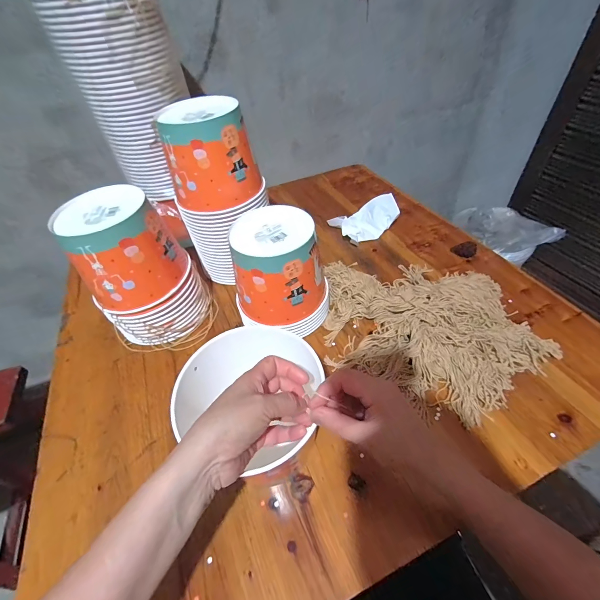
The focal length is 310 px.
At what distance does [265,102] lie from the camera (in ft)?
2.551

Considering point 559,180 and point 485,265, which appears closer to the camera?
point 485,265

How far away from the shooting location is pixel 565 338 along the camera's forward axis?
1.596 ft

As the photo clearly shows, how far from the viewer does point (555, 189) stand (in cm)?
133.1

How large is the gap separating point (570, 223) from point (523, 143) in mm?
423

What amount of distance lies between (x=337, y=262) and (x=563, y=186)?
1299mm

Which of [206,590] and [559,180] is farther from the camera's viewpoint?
[559,180]

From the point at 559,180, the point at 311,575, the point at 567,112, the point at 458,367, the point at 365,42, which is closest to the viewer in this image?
the point at 311,575

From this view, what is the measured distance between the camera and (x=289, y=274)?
0.438 m

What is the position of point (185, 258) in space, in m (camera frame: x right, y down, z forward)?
(-0.205, -0.075, 0.546)

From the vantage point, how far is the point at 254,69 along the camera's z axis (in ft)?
2.363

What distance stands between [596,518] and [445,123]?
127.1cm

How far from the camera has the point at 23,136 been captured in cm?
64.5

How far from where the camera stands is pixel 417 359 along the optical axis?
0.455 meters

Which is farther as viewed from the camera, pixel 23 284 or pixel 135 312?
pixel 23 284

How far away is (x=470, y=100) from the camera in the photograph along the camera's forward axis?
100.7 centimetres

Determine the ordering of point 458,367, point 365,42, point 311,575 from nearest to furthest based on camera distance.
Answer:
1. point 311,575
2. point 458,367
3. point 365,42

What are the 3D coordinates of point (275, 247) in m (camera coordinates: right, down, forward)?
(-0.035, -0.075, 0.436)

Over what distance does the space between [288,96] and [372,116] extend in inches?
11.19

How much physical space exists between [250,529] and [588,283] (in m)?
1.617

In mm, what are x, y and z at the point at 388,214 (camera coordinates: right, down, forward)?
(203, -199, 700)

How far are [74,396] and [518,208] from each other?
1910 mm

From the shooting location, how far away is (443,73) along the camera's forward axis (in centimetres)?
90.7
